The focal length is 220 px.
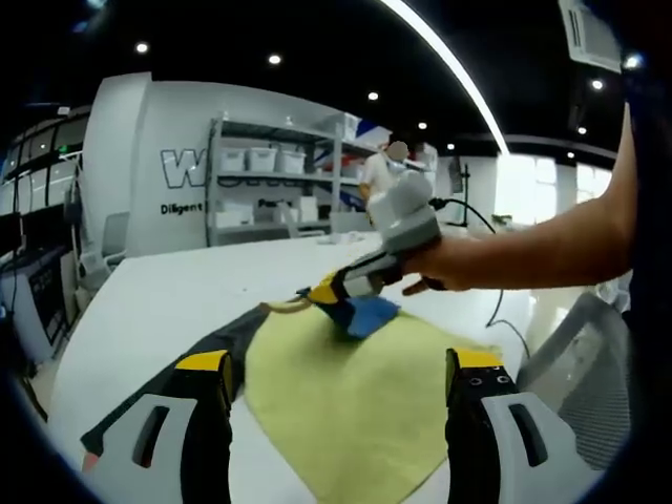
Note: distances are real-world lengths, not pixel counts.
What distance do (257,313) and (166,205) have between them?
2.423 meters

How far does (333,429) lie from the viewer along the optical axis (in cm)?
18.3

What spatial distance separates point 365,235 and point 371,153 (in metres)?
2.286

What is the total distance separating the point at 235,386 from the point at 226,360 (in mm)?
195

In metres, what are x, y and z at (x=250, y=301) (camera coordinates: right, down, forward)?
(-0.208, 0.114, 0.475)

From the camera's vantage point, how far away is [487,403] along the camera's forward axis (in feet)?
0.168

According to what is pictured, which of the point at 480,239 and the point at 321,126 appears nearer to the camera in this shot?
the point at 480,239

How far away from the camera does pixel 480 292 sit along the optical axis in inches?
22.32

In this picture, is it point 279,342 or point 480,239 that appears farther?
point 279,342

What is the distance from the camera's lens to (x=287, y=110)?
2.658 meters

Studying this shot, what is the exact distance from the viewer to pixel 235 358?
0.271 m

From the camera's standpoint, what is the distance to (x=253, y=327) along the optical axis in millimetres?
371

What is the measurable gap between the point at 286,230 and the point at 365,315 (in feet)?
8.786

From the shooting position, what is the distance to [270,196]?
280.9cm

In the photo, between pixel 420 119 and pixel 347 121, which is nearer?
pixel 347 121

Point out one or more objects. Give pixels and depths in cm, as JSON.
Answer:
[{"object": "broad white bench", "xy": [190, 284], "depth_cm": 53.2}]

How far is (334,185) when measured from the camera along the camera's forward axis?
2.689 meters

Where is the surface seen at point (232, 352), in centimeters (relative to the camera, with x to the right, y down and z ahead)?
(-16.6, 15.3, 28.8)
